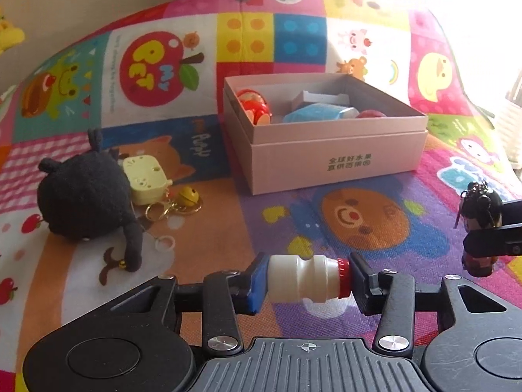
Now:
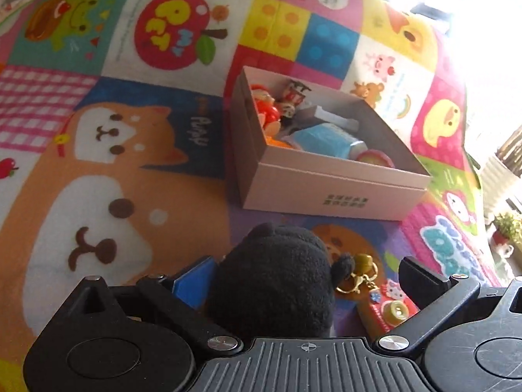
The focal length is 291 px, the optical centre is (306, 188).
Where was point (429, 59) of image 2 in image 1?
[401, 20]
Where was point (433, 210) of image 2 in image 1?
[446, 154]
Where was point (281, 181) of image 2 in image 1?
[279, 157]
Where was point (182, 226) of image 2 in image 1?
[198, 224]
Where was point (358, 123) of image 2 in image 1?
[347, 96]
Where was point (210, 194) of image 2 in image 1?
[220, 192]
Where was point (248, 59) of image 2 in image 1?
[230, 72]
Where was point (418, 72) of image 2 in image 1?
[395, 35]
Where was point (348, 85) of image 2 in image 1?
[332, 68]
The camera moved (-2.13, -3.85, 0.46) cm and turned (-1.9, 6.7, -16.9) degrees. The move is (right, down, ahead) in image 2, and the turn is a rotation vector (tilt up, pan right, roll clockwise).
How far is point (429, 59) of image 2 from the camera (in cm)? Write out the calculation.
In image 1: (401, 20)
Lens distortion: too large to triangulate
Estimated depth ~ 53.5 cm
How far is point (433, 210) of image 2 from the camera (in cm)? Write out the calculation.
In image 1: (446, 154)
Lens distortion: too large to triangulate
Estimated depth ~ 38.1 cm
